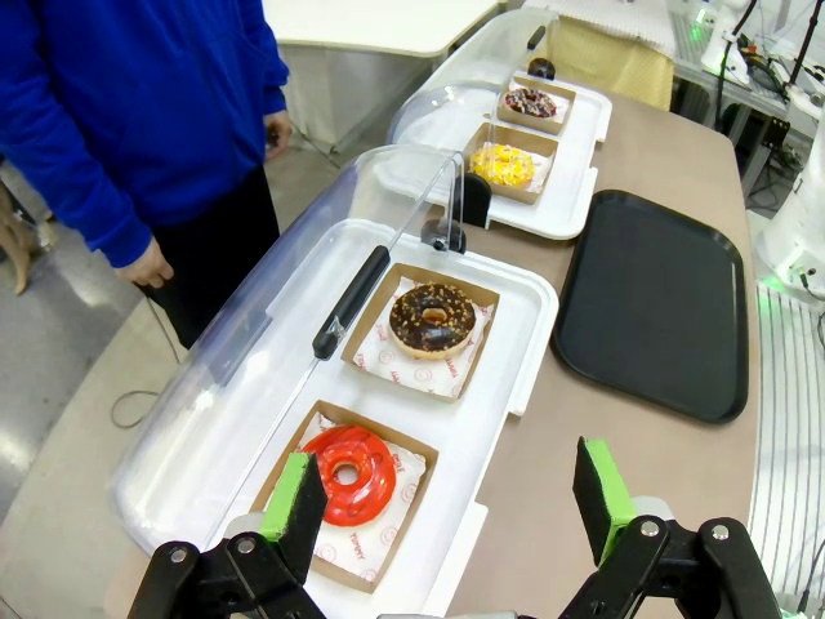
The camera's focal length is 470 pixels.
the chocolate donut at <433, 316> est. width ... 8.9 centimeters
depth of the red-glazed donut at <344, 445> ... 41.1 centimeters
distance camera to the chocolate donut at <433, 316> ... 50.8 centimeters
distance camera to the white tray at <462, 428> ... 45.6 centimeters
